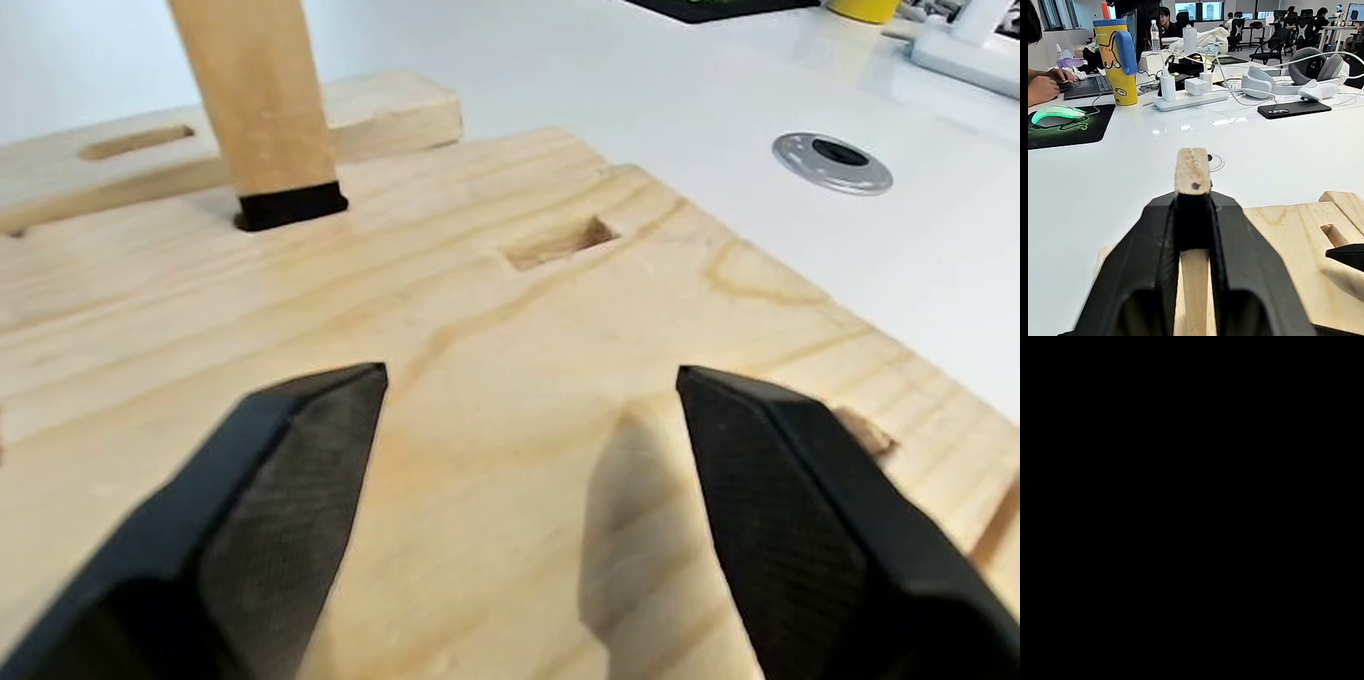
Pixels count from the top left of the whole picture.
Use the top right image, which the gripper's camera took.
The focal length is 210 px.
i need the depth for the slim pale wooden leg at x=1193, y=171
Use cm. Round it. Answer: Looks like 7 centimeters.
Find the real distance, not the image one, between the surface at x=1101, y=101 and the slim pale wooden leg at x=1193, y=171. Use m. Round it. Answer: Roughly 0.72 meters in a straight line.
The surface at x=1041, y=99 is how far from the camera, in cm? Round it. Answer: Maybe 69 centimeters.
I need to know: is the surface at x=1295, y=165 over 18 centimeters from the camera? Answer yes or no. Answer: Yes
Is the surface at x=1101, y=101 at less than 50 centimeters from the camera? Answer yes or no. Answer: No
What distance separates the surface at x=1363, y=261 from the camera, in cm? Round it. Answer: 15 centimeters, roughly.
